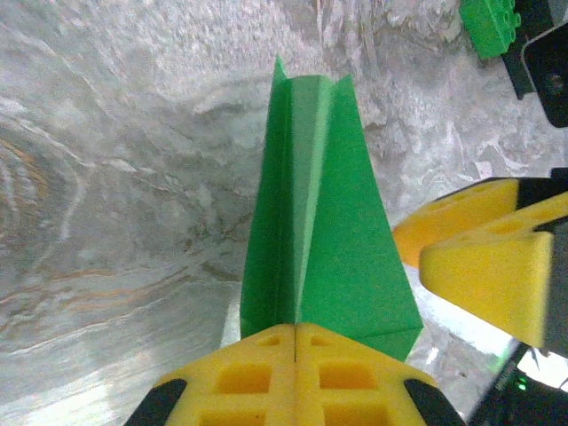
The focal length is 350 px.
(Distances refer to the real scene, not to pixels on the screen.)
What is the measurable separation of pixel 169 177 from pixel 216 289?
50 millimetres

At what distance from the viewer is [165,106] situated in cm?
12.7

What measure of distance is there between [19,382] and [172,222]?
0.219 ft

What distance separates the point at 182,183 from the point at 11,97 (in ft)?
0.184

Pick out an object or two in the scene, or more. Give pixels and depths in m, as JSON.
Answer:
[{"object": "small green block", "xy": [487, 21], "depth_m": 0.249}, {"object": "plane", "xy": [319, 222], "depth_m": 0.112}]

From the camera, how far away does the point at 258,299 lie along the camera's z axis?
0.113m

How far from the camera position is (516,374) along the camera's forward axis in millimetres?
355

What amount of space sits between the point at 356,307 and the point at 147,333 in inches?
3.04

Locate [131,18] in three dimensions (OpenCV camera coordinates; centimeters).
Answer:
(-5.3, -6.7, 11.7)

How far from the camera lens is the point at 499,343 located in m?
0.342

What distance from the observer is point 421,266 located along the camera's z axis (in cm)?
12.4

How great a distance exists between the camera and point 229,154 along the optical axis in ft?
0.473

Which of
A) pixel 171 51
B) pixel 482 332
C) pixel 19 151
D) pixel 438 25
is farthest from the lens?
pixel 482 332

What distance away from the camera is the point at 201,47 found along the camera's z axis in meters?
0.133

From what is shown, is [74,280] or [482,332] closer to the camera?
[74,280]

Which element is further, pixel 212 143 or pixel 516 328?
pixel 212 143

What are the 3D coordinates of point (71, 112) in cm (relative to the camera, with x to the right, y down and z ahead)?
(-6.8, -3.2, 10.8)

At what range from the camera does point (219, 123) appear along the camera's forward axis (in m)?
0.140
